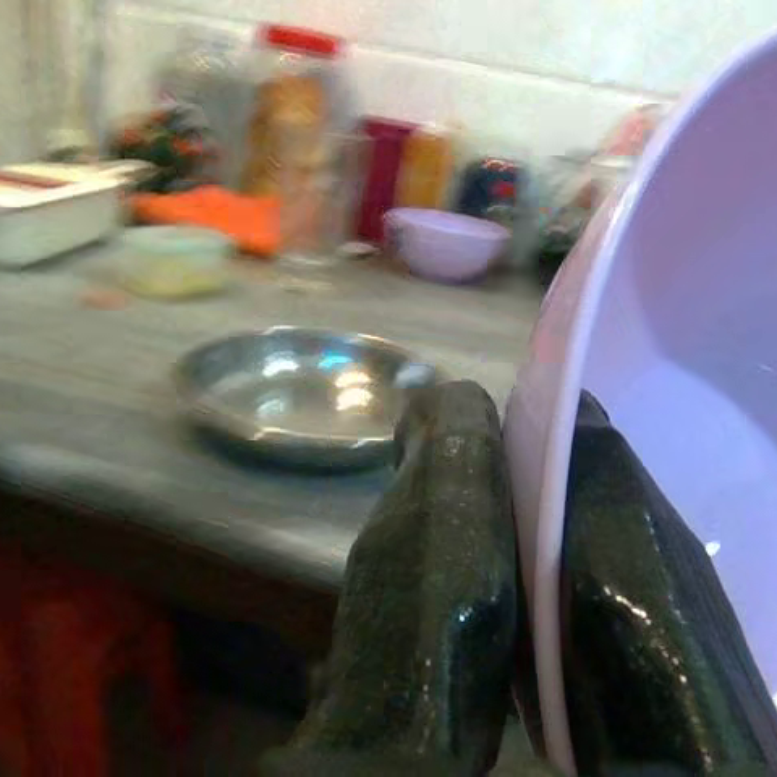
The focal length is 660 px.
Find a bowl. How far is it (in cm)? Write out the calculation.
Location: (444, 246)
Edges: (387, 237), (497, 255)
Size in the image = √((497 − 387)² + (255 − 237)²) = 111 px
True size ≈ 12.6 cm
Distance = focal length × true size / size in the image = 660 × 12.6 / 111 = 74.9 cm
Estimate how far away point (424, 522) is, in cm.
6.1
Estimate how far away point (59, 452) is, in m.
0.315
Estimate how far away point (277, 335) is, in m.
0.412
